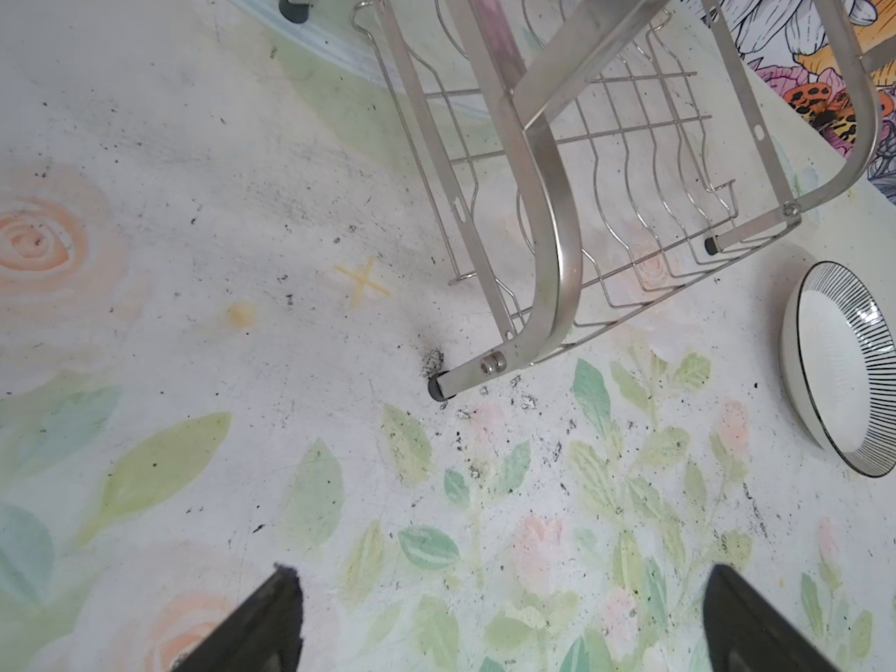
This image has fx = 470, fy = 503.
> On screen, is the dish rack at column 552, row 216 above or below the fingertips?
above
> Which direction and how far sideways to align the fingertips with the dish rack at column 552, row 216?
1.3 centimetres right
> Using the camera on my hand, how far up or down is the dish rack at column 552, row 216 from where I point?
5.2 centimetres up
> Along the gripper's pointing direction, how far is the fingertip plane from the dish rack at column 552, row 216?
8.3 centimetres
